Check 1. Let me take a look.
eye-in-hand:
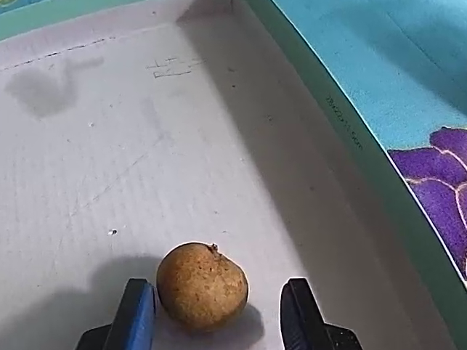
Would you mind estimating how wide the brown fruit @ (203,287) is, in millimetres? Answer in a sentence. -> It's about 27 millimeters across.
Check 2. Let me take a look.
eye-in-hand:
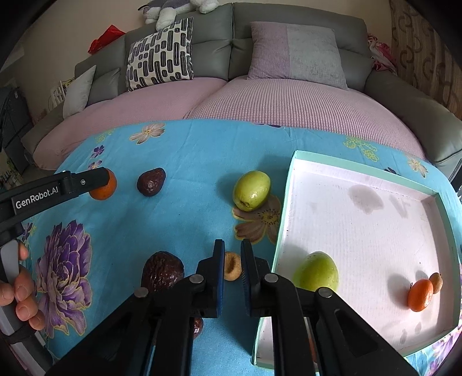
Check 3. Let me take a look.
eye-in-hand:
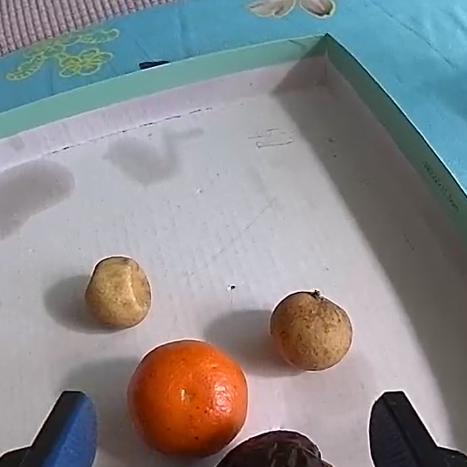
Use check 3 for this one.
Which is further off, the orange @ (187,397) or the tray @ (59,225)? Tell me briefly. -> the tray
